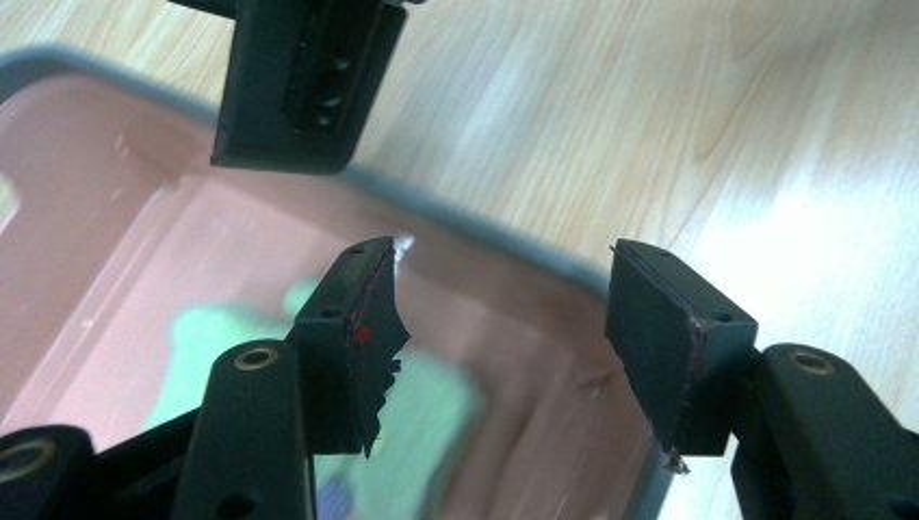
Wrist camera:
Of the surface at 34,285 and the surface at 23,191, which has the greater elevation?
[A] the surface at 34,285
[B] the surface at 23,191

[B]

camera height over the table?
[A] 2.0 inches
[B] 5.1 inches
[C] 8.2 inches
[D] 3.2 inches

[C]

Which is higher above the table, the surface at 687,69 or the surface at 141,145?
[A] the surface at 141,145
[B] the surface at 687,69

[A]

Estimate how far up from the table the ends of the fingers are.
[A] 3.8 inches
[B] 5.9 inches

[A]

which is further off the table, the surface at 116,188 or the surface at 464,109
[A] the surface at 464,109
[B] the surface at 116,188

[B]

